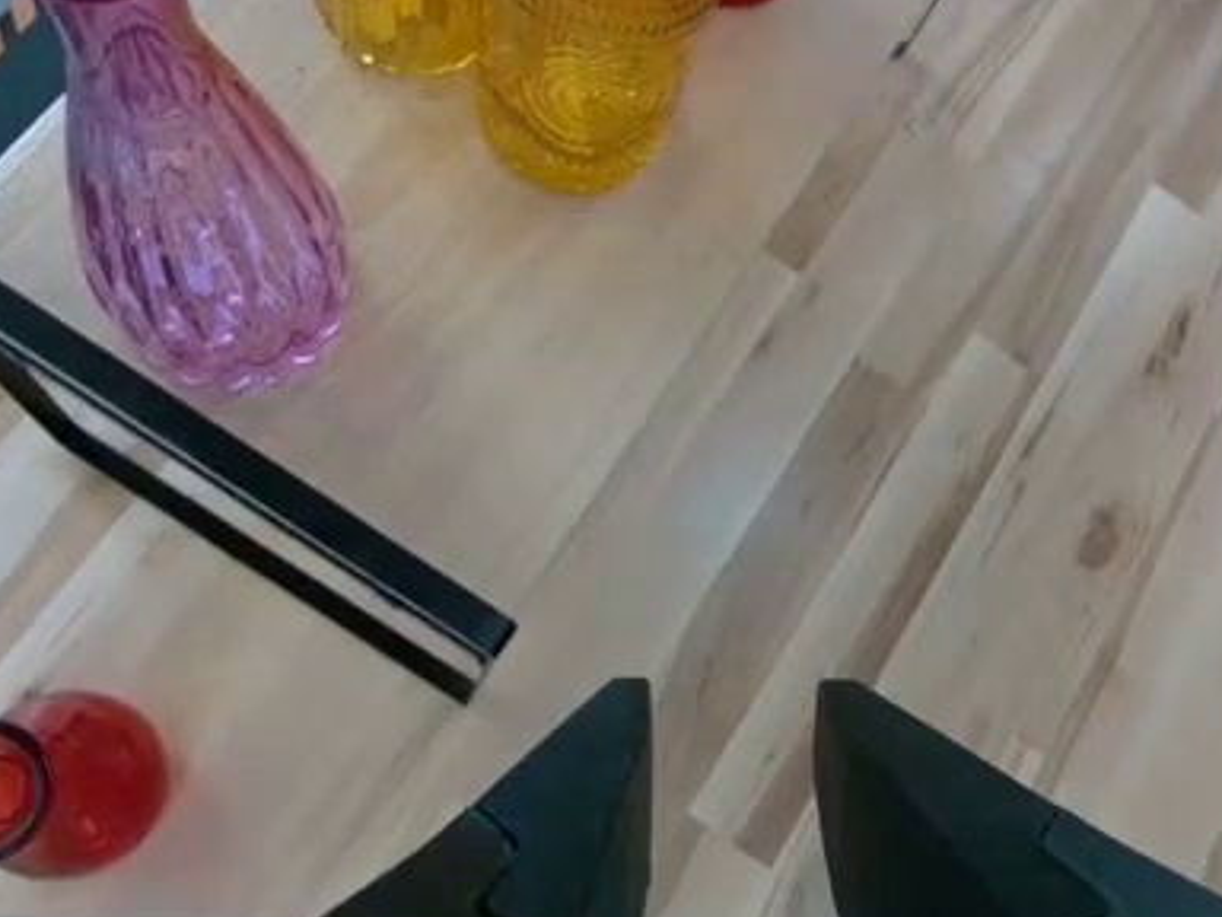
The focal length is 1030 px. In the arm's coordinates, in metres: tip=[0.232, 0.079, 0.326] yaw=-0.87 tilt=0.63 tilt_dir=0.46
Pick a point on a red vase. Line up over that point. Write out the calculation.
Red vase: pixel (33, 788)
Going straight down, the gripper lands at: (541, 796)
Error right in the picture: about -0.161 m
Error up in the picture: about -0.002 m
Picture right, in the arm's axes = (cos(yaw), sin(yaw)) = (cos(-0.87), sin(-0.87)) = (0.645, -0.764)
Picture up, in the arm's axes = (-sin(yaw), cos(yaw)) = (0.764, 0.645)
Move = error right * picture right + error up * picture up = -0.161 * (0.645, -0.764) + (-0.002) * (0.764, 0.645) = (-0.105, 0.122) m
New position = tip + move = (0.232, 0.079) + (-0.105, 0.122) = (0.127, 0.201) m
Distance to move = sqrt((-0.105)^2 + 0.122^2) = 0.161 m
Lined up before the move (within 0.02 m)? 0.161 >= 0.02, so no
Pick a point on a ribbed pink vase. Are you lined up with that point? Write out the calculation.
Ribbed pink vase: pixel (205, 202)
Going straight down, the gripper lands at: (541, 796)
Error right in the picture: about -0.095 m
Error up in the picture: about 0.126 m
Picture right, in the arm's axes = (cos(yaw), sin(yaw)) = (cos(-0.87), sin(-0.87)) = (0.645, -0.764)
Picture up, in the arm's axes = (-sin(yaw), cos(yaw)) = (0.764, 0.645)
Move = error right * picture right + error up * picture up = -0.095 * (0.645, -0.764) + 0.126 * (0.764, 0.645) = (0.035, 0.154) m
New position = tip + move = (0.232, 0.079) + (0.035, 0.154) = (0.267, 0.233) m
Distance to move = sqrt(0.035^2 + 0.154^2) = 0.158 m
Lined up (within 0.02 m)? 0.158 >= 0.02, so no
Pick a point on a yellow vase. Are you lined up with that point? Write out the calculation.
Yellow vase: pixel (593, 27)
Going straight down, the gripper lands at: (541, 796)
Error right in the picture: about -0.008 m (measured parallel to the ground, though from here the point appears right of the landing spot)
Error up in the picture: about 0.182 m
Picture right, in the arm's axes = (cos(yaw), sin(yaw)) = (cos(-0.87), sin(-0.87)) = (0.645, -0.764)
Picture up, in the arm's axes = (-sin(yaw), cos(yaw)) = (0.764, 0.645)
Move = error right * picture right + error up * picture up = -0.008 * (0.645, -0.764) + 0.182 * (0.764, 0.645) = (0.134, 0.124) m
New position = tip + move = (0.232, 0.079) + (0.134, 0.124) = (0.366, 0.203) m
Distance to move = sqrt(0.134^2 + 0.124^2) = 0.183 m
Lined up (within 0.02 m)? 0.183 >= 0.02, so no
